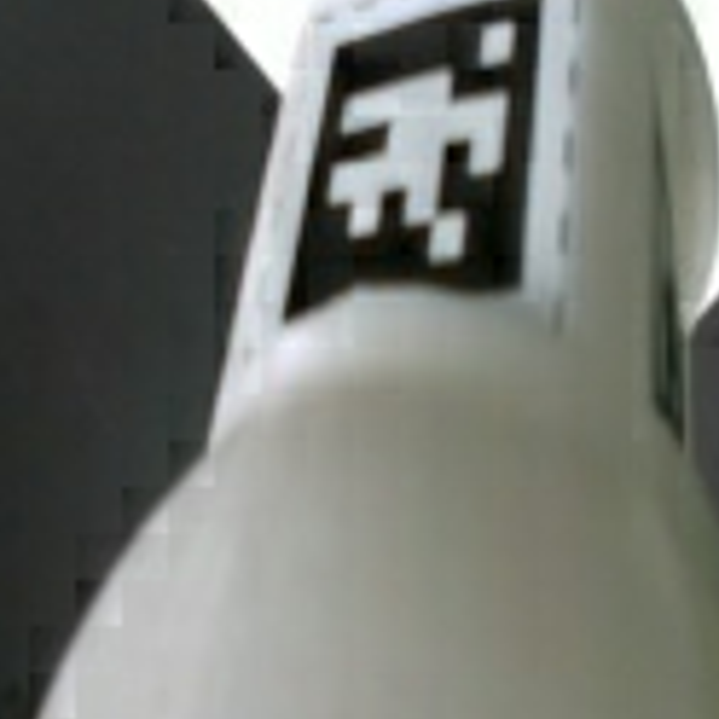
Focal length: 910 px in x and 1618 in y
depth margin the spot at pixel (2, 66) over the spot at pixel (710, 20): 9.2 centimeters.
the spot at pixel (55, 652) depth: 34.5 centimeters.
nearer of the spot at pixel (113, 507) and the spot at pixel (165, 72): The spot at pixel (165, 72).
